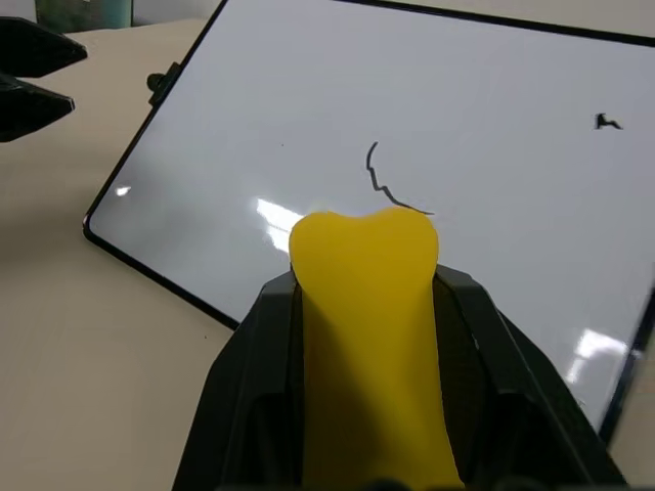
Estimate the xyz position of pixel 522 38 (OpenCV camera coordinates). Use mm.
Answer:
(100, -104, 200)

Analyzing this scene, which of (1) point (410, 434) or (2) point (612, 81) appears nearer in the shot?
(1) point (410, 434)

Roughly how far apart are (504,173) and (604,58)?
0.073 m

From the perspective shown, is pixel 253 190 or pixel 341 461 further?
pixel 253 190

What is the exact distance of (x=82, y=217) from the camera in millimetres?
271

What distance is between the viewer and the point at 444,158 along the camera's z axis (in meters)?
0.194

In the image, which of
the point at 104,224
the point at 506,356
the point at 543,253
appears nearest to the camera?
the point at 506,356

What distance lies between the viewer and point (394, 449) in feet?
0.257

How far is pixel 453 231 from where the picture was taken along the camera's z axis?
0.182m

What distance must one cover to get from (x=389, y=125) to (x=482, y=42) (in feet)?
0.211

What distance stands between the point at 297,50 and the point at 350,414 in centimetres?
21.8

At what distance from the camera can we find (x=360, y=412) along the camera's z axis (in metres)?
0.081

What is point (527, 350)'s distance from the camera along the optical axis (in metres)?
0.067

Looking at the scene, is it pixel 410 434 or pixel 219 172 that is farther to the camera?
pixel 219 172

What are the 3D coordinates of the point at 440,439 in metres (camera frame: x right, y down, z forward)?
(0.023, 0.038, 0.078)

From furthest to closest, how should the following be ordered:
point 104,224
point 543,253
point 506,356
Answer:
point 104,224 → point 543,253 → point 506,356

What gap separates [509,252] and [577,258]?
0.026 m

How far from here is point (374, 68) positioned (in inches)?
8.64

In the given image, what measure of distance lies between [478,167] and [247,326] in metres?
0.151

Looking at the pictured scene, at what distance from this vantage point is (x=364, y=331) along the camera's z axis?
8.4cm

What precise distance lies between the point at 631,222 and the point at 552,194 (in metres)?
0.032

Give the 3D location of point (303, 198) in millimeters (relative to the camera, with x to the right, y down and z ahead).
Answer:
(-10, -24, 208)

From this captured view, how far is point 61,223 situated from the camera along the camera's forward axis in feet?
0.867
